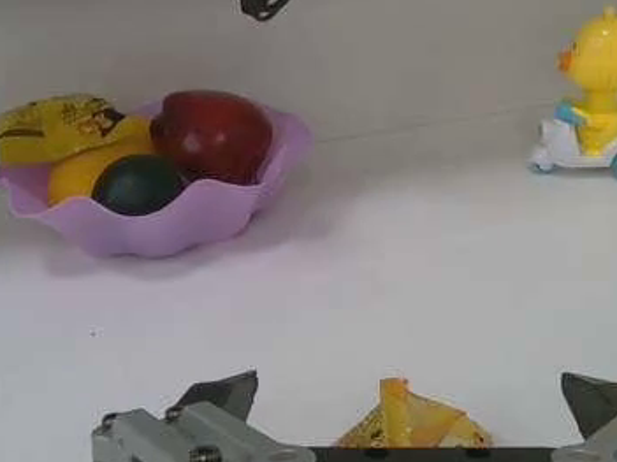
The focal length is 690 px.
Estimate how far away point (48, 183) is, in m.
0.466
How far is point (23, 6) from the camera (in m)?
0.517
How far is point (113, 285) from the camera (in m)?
0.429
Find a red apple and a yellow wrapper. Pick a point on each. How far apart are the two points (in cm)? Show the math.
Red apple: at (215, 136), depth ~ 48.5 cm
Yellow wrapper: at (46, 129), depth ~ 46.7 cm
Gap in the image plane ~ 11.1 cm
Depth gap = 48.5 - 46.7 = 1.8 cm
Total distance = sqrt(gap in the image plane**2 + depth gap**2) = sqrt(11.1**2 + 1.8**2) = 11.2 cm
